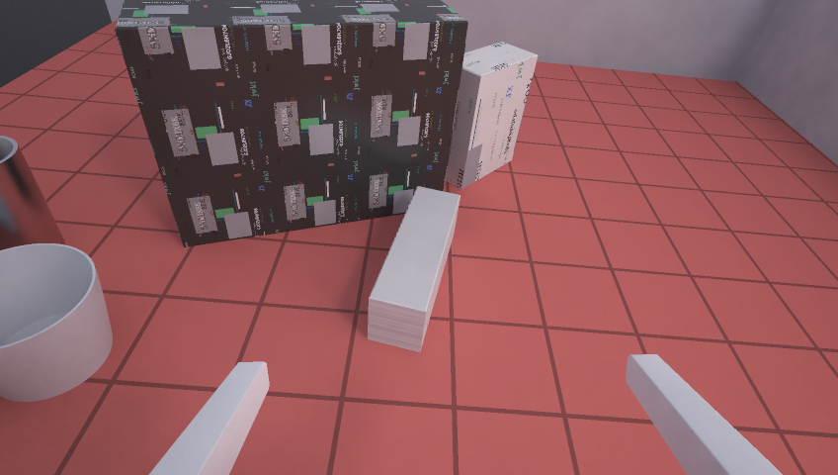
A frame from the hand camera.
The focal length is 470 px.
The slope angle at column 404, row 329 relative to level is 90°.
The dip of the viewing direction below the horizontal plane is 41°.
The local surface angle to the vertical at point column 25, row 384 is 9°.
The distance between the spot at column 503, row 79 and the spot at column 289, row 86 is 16 centimeters.
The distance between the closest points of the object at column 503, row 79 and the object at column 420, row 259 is 6 centimeters.
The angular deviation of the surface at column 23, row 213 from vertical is 2°.
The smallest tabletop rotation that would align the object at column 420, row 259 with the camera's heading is 9°.
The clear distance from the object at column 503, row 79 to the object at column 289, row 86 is 1 centimeter.
